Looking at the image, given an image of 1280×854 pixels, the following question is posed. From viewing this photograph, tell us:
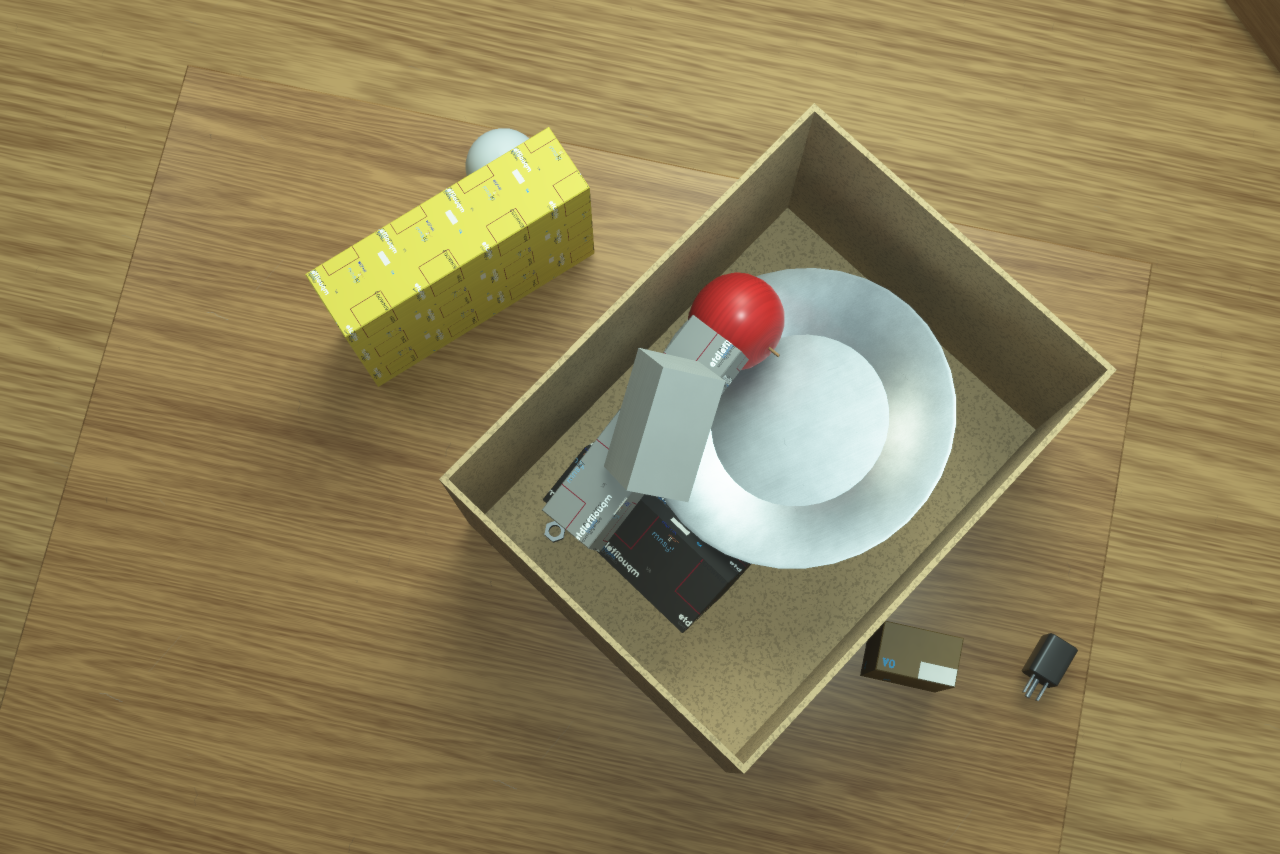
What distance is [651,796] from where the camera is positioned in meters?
1.34

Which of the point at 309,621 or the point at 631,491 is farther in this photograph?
the point at 309,621

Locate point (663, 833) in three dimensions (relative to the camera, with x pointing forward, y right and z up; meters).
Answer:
(1.332, 0.019, -0.334)

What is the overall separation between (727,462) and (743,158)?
112.4 cm

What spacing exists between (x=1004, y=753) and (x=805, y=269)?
43.4cm

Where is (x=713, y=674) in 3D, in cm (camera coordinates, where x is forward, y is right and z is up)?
(135.6, 6.1, -20.7)

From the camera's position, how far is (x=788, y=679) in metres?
1.36

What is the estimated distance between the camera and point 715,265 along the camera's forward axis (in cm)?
137.3

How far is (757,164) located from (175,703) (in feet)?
2.14

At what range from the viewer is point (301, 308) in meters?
1.42

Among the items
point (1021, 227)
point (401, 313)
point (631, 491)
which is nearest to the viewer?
point (631, 491)

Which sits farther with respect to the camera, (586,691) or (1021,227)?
(1021,227)

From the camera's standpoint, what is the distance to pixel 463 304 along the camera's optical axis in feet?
4.41

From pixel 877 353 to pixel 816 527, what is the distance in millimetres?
150

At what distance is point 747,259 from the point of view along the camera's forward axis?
4.692ft

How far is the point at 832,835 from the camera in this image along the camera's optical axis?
1.33 metres

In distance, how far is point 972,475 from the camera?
139.2 centimetres
